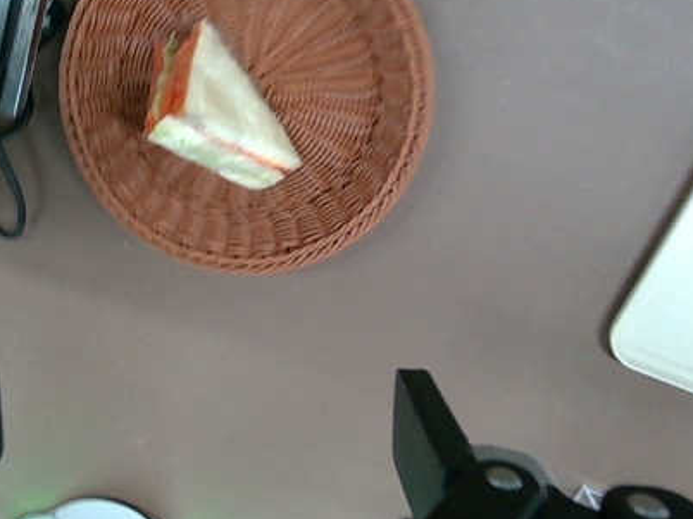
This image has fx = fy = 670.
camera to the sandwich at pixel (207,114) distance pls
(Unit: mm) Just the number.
460
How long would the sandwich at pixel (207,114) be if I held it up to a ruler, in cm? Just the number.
13.8
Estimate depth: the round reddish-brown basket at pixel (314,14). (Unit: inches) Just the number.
21.1
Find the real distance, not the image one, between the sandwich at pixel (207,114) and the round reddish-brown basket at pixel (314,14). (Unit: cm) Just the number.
13.9
